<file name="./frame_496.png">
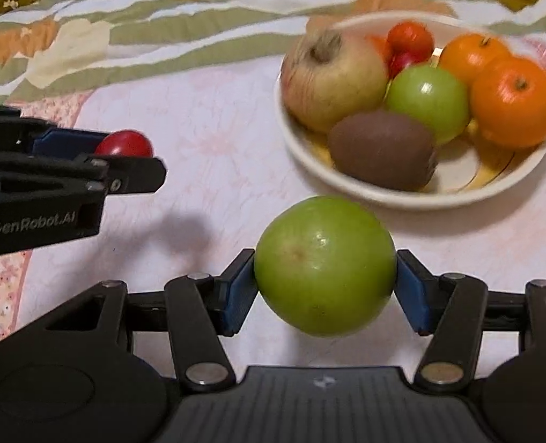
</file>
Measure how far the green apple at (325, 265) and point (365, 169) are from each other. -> 119 mm.
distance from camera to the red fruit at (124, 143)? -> 194 mm.
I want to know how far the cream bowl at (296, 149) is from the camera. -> 242 mm.
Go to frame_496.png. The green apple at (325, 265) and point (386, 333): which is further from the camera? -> Point (386, 333).
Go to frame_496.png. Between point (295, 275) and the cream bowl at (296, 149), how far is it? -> 135 mm.
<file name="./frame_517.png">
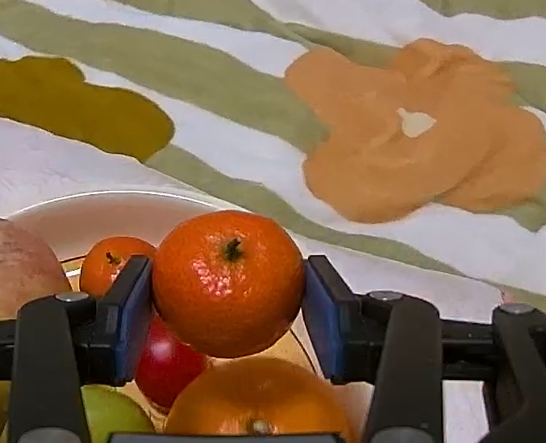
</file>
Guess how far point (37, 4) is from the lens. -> 702 mm.
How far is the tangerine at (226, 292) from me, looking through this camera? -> 133 mm.
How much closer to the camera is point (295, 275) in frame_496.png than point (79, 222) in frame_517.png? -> 137 mm.
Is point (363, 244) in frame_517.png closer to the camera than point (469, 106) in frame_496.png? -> No.
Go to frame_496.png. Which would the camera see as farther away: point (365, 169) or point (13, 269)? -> Point (13, 269).
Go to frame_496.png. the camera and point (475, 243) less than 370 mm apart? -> Yes.
